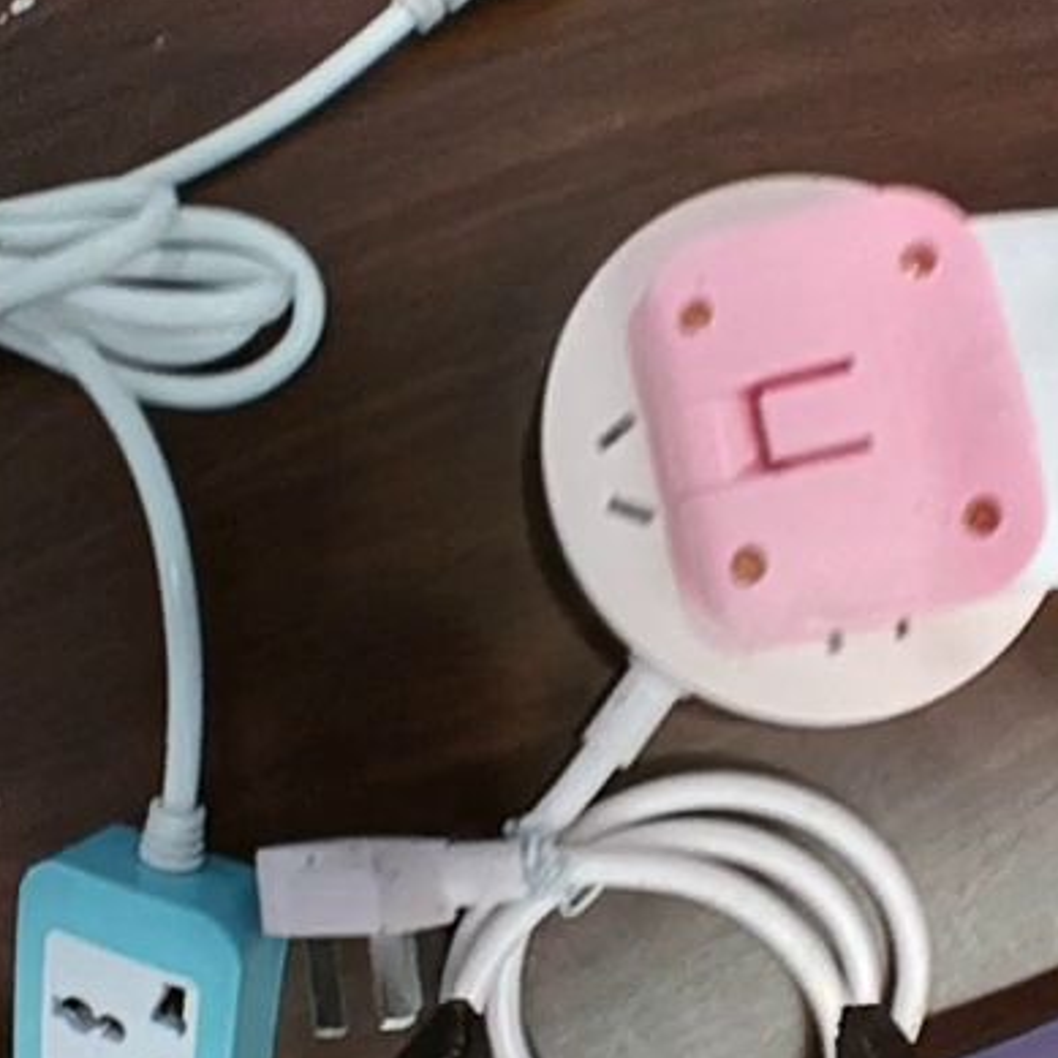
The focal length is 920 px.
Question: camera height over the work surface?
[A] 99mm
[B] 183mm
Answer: [B] 183mm

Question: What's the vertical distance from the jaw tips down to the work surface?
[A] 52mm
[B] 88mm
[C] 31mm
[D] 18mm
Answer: [B] 88mm

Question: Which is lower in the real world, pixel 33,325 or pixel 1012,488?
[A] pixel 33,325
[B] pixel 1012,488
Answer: [A] pixel 33,325

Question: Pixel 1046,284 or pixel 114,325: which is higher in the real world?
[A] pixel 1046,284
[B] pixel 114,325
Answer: [A] pixel 1046,284

